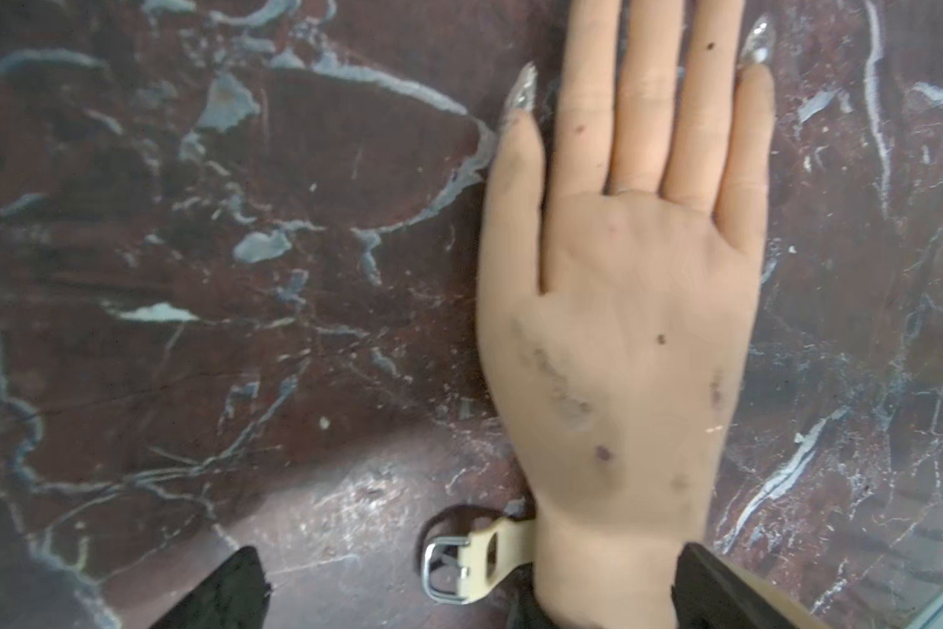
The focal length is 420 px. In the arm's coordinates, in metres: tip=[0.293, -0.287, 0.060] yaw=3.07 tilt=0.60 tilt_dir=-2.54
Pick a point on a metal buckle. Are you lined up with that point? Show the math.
Metal buckle: pixel (442, 543)
Going straight down, the gripper lands at: (403, 482)
Error right in the image ≈ 0.014 m
Error up in the image ≈ -0.023 m
Image right, in the arm's axes = (cos(yaw), sin(yaw)) = (cos(3.07), sin(3.07)) = (-0.997, 0.072)
Image up, in the arm's axes = (-sin(yaw), cos(yaw)) = (-0.072, -0.997)
Move = error right × image right + error up × image up = 0.014 × (-0.997, 0.072) + (-0.023) × (-0.072, -0.997) = (-0.012, 0.024) m
New position = tip + move = (0.293, -0.287) + (-0.012, 0.024) = (0.281, -0.263) m
Length of the move = √((-0.012)² + 0.024²) = 0.027 m
Lined up (within 0.02 m)? 0.027 ≥ 0.02, so no
